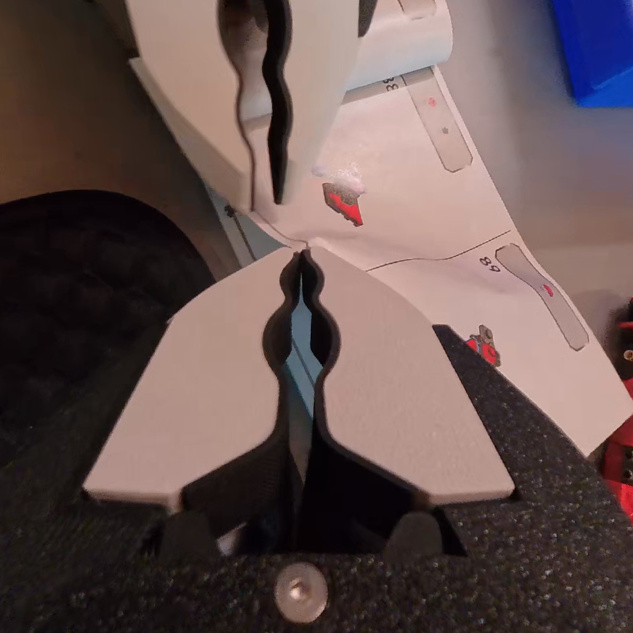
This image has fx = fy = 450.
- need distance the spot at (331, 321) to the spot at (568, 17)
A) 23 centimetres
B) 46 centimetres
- A) 23 centimetres
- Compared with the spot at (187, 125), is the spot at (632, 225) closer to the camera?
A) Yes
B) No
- B) No
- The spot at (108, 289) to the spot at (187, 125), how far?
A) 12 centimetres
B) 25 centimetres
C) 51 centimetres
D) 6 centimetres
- D) 6 centimetres
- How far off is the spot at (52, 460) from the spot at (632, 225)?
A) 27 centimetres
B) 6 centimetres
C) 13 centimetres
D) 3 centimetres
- A) 27 centimetres
